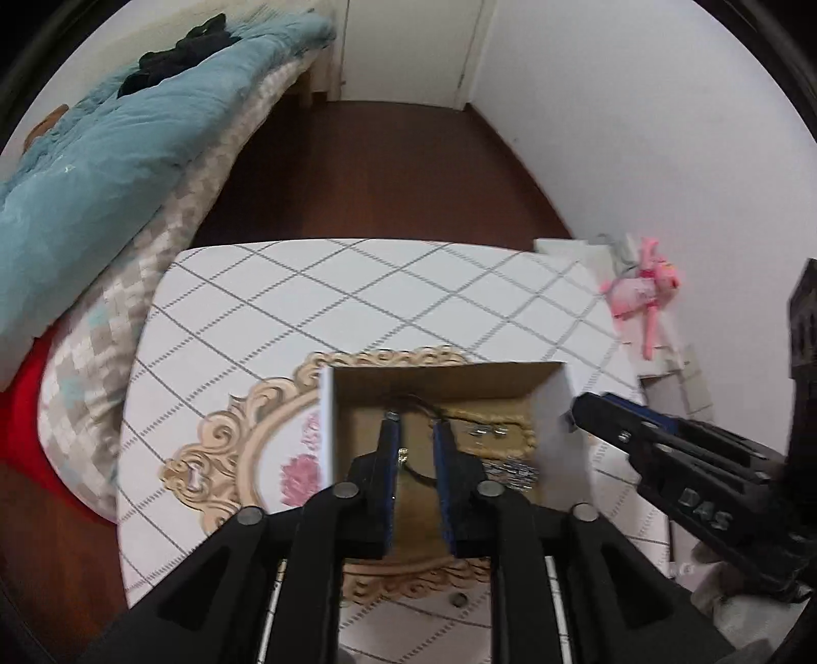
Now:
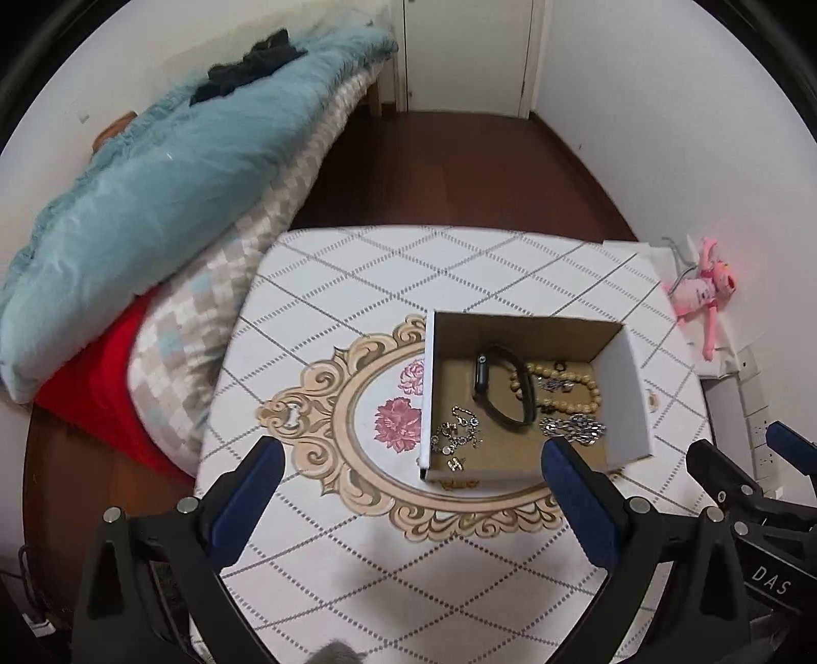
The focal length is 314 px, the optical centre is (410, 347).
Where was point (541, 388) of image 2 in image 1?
[466, 434]
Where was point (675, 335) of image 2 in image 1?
[617, 355]
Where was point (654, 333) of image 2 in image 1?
[594, 353]
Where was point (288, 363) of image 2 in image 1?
[185, 415]
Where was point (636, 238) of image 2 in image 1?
[571, 235]
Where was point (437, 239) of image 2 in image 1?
[348, 255]
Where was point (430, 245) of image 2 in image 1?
[339, 263]
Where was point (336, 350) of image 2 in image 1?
[232, 399]
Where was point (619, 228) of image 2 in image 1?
[554, 226]
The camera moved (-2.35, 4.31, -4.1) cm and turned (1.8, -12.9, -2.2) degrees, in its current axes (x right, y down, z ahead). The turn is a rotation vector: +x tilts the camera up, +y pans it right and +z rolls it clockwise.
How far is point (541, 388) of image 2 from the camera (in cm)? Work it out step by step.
In image 1: (466, 434)
Lens distortion: too large to triangulate
Estimated depth ≈ 27.0 cm
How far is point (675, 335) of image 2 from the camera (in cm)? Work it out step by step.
In image 1: (617, 355)
Lens distortion: too large to triangulate
Estimated depth ≈ 29.8 cm
